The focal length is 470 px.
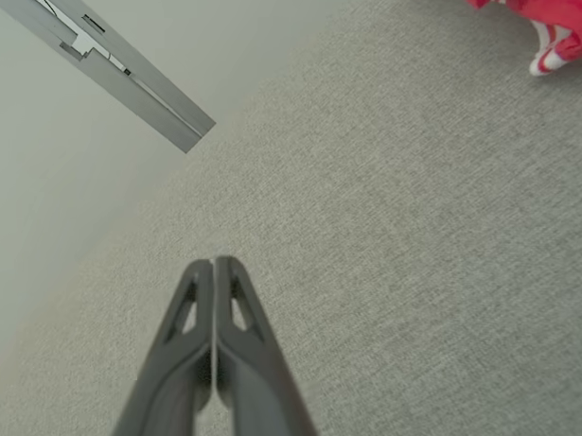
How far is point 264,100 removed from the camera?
392 millimetres

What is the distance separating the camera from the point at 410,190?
228mm

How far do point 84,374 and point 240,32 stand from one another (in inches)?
21.33

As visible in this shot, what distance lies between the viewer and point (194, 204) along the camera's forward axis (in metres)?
0.35

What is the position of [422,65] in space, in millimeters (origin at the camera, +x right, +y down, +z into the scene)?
(70, -83, 274)

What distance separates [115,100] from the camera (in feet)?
2.29

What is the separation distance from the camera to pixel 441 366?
0.18 meters

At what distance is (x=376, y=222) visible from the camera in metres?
0.23

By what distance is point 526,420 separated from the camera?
154mm

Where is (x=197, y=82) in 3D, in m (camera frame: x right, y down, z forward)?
(-0.144, -0.209, 0.715)

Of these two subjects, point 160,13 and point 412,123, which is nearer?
point 412,123

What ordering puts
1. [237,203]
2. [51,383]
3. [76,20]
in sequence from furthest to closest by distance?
[76,20] → [51,383] → [237,203]

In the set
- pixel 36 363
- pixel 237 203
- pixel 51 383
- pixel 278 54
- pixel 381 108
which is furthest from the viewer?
pixel 278 54

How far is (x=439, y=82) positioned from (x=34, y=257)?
2.665 feet

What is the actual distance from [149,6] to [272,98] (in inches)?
14.62

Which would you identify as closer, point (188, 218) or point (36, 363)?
point (188, 218)

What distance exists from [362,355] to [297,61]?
0.27m

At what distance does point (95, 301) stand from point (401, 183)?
10.74 inches

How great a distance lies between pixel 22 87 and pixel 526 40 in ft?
2.18

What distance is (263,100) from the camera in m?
0.40

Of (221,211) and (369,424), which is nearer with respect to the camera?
(369,424)

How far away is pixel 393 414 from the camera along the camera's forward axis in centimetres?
17.6

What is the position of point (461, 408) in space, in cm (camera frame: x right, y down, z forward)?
(5.5, 6.3, 16.5)
